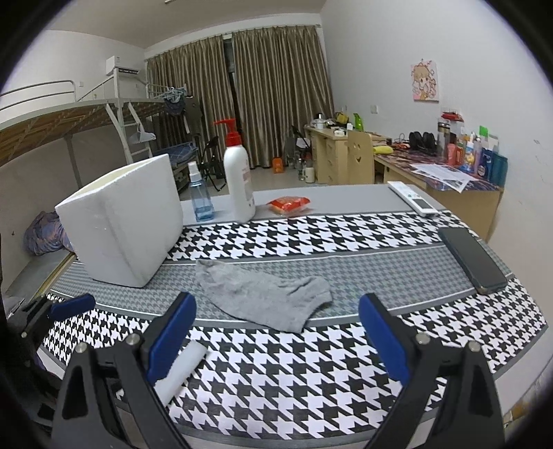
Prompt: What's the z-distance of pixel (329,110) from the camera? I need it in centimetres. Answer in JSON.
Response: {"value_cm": 320}

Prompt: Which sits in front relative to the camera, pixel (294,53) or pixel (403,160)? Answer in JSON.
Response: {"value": "pixel (403,160)"}

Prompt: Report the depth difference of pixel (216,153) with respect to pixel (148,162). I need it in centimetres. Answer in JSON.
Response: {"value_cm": 309}

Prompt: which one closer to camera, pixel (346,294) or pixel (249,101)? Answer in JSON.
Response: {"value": "pixel (346,294)"}

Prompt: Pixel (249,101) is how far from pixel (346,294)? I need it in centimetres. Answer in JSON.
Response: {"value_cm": 381}

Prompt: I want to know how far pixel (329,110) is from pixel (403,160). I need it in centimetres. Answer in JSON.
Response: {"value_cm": 305}

